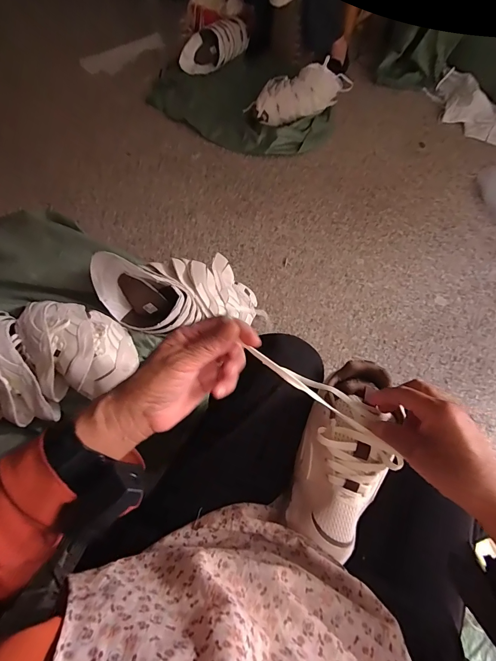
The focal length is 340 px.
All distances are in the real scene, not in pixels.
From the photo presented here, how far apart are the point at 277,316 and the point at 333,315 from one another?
0.158 meters

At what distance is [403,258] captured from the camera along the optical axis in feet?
3.428

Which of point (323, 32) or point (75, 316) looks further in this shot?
point (323, 32)

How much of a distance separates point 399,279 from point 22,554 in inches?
40.83

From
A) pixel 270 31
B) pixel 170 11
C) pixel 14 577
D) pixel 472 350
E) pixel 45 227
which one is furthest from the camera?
pixel 170 11

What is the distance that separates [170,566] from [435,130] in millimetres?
1657

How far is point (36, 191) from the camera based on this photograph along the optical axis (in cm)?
118.7

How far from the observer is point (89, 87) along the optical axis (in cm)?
152.6

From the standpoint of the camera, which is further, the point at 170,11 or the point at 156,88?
the point at 170,11

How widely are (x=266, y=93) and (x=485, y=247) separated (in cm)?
94.0

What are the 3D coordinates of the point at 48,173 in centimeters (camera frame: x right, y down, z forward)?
(-73.8, -58.2, 124.4)

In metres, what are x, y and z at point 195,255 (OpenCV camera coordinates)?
(-0.166, -0.237, 1.056)

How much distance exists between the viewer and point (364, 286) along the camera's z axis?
99.5 centimetres

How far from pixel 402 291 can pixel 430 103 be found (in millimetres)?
1009

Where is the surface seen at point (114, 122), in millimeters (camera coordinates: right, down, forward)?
(-561, -874, 1413)

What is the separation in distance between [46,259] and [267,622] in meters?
0.782

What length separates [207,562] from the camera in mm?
280

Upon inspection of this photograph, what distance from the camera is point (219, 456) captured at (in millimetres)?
422

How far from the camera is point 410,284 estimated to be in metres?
1.002

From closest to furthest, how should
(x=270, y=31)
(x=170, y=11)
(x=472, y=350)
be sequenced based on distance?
(x=472, y=350)
(x=270, y=31)
(x=170, y=11)

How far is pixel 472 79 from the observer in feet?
4.514

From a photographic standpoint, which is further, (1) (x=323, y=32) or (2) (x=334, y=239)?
(1) (x=323, y=32)

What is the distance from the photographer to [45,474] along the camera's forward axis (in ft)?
0.867
